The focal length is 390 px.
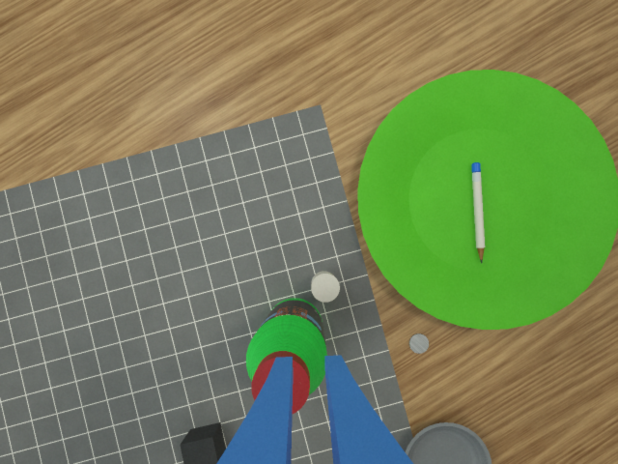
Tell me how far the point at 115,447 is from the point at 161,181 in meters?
0.247

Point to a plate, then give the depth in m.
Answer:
(522, 197), 0.359 m

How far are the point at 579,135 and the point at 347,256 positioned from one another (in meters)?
0.236

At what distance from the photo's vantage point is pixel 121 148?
369mm

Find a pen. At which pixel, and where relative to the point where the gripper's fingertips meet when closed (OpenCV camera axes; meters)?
[478,209], offset (0.154, -0.061, 0.233)

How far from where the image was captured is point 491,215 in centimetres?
35.9

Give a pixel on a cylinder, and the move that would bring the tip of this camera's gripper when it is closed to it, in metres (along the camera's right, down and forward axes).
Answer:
[324, 286], offset (0.013, 0.005, 0.203)

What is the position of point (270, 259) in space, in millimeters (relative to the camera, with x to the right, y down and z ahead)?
(-36, 26, 362)

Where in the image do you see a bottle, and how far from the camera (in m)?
[290,340], 0.227 m

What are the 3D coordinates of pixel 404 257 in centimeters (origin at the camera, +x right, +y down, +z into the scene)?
(8.6, 2.3, 34.9)

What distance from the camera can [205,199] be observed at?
36.5 cm

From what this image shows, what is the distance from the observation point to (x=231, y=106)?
37.0 centimetres

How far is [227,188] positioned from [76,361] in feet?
0.692

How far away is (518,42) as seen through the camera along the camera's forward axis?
0.371m

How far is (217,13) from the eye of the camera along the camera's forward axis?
0.374 metres

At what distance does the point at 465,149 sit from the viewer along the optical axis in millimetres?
362

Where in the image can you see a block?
(203,445)

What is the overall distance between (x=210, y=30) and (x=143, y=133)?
0.118 meters

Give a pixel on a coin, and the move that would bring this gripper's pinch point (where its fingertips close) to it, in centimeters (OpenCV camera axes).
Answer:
[418, 343], offset (10.0, 6.2, 23.7)

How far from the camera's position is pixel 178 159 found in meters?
0.367
